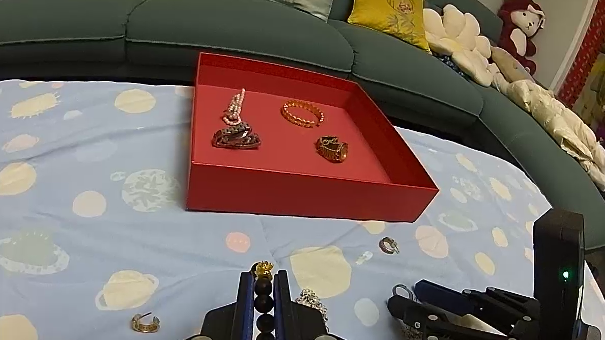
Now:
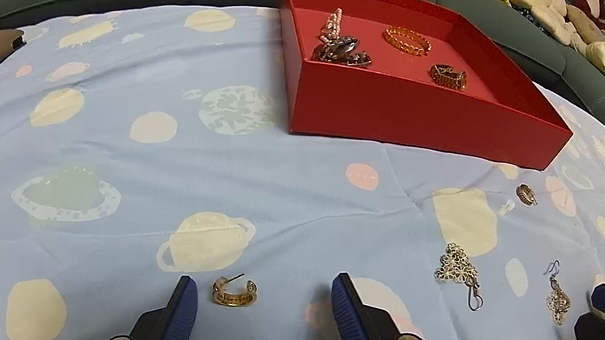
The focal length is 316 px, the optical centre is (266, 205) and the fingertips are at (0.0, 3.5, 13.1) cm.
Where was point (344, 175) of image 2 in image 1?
[224, 242]
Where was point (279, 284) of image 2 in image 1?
[174, 317]
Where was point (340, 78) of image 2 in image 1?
[221, 172]
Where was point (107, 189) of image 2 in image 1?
[59, 251]
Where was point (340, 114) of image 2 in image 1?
[221, 197]
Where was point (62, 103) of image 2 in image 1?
[18, 174]
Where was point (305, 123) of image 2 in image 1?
[197, 203]
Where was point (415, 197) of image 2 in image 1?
[277, 256]
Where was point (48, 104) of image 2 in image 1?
[7, 173]
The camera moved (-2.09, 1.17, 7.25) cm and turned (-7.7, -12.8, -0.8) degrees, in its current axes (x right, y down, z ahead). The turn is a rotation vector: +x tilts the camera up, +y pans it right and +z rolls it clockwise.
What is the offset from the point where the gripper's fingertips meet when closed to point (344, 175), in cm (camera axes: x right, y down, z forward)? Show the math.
In image 1: (224, 242)
Lens distortion: small
Without the rotation = (224, 242) rotated by (7.7, 12.8, 0.8) degrees = (295, 199)
Shift in x = 295 - 344 = -49 px
Pixels from centre = 295 - 266 = 29 px
Depth = (focal length * move right - pixels from centre * move ahead) / shift = (316 * (-2.09) - 29 * 7.25) / (-49) = (-660.44 - 210.25) / (-49) = -870.69 / (-49) = 17.8 cm
Right of the camera = (x - centre x) * depth / focal length = (344 - 266) * 17.8 / 316 = 4.4 cm
Down from the camera = (y - centre y) * depth / focal length = (175 - 205) * 17.8 / 316 = -1.7 cm
Offset = (right, down, depth) - fingertips = (4.4, -1.7, 17.8) - (0.0, 3.5, 13.1) = (4.4, -5.2, 4.7) cm
If I closed now, would that point be between the fingertips? no
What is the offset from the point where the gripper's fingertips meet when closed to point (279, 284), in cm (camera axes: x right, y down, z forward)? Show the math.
In image 1: (174, 317)
Lens distortion: too large to triangulate
Depth by eye ~ 12.8 cm
Right of the camera = (x - centre x) * depth / focal length = (279 - 266) * 12.8 / 316 = 0.5 cm
Down from the camera = (y - centre y) * depth / focal length = (284 - 205) * 12.8 / 316 = 3.2 cm
Offset = (right, down, depth) - fingertips = (0.5, 3.2, 12.8) - (0.0, 3.5, 13.1) = (0.5, -0.3, -0.3) cm
If I closed now, would that point be between the fingertips? yes
